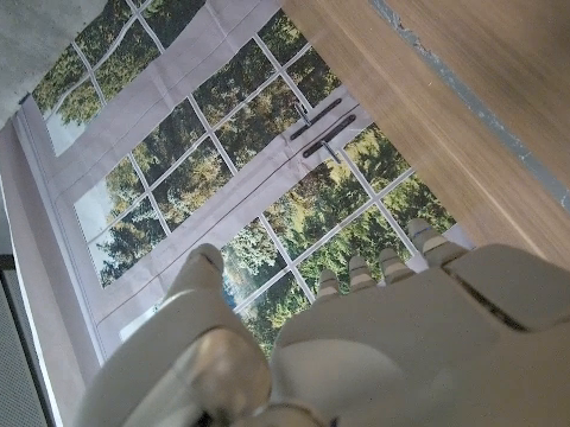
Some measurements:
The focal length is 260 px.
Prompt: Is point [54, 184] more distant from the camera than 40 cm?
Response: yes

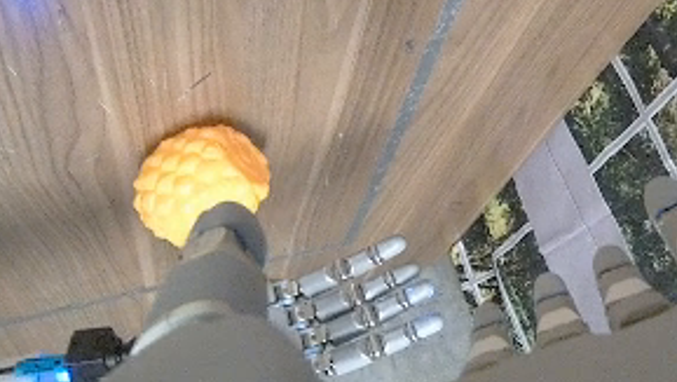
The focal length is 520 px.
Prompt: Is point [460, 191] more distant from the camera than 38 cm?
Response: yes

